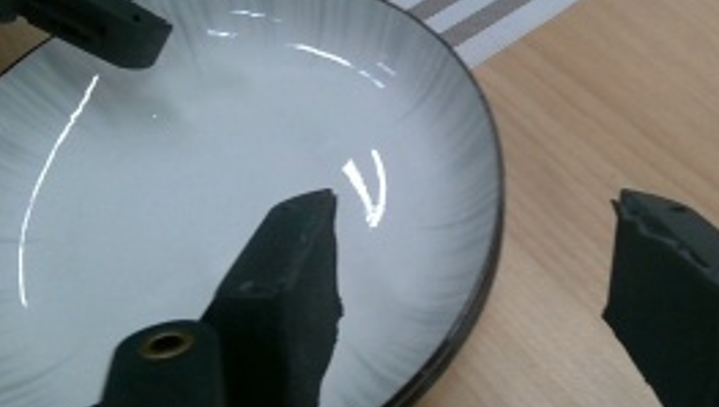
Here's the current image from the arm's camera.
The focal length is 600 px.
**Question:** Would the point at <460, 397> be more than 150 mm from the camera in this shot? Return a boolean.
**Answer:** true

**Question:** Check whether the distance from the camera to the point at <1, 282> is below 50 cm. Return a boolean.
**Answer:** true

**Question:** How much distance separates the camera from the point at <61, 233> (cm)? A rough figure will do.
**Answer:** It's roughly 22 cm from the lens.

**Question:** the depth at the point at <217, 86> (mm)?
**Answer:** Estimated at 241 mm.

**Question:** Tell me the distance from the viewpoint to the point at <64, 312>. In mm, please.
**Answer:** That's 202 mm.

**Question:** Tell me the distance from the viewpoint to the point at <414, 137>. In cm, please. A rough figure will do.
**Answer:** About 21 cm from the camera.

